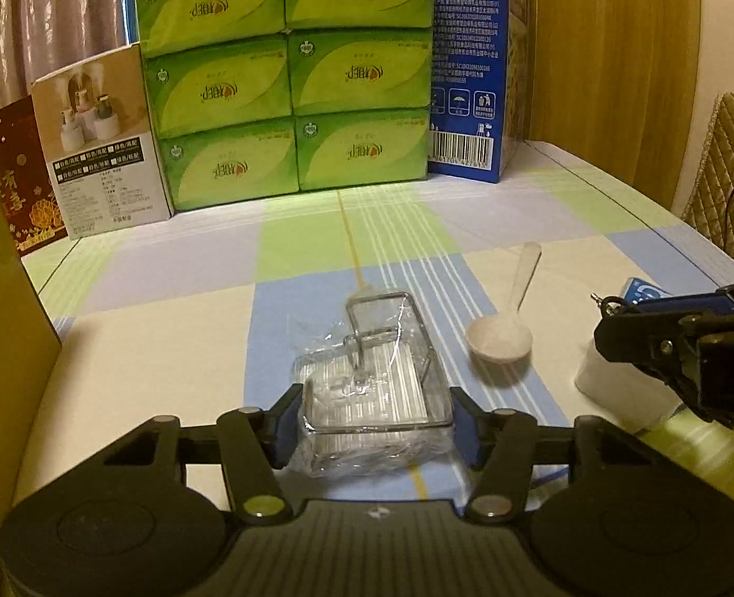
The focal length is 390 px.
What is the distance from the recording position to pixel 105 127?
0.274 meters

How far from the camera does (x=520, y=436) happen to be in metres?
0.085

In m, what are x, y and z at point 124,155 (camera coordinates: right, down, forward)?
(-0.228, -0.134, 0.295)

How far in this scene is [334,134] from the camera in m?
0.340

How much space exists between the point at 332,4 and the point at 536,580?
14.40 inches

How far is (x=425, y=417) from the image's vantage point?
13.3 centimetres

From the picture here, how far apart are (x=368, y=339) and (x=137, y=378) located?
0.132m

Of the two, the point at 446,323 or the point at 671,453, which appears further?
the point at 446,323

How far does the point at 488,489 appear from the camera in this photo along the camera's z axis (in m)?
0.064

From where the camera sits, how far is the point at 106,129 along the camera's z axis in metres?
0.276

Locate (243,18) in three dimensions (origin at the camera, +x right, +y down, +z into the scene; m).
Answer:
(-0.105, -0.233, 0.251)

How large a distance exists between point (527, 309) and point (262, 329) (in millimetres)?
156

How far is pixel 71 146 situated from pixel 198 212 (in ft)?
0.510

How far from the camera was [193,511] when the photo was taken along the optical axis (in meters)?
0.055

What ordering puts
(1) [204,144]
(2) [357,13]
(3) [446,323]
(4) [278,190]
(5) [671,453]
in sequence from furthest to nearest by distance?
1. (4) [278,190]
2. (1) [204,144]
3. (2) [357,13]
4. (3) [446,323]
5. (5) [671,453]

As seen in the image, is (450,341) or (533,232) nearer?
(450,341)

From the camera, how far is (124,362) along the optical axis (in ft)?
0.639

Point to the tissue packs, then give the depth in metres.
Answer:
(281, 83), 0.299 metres
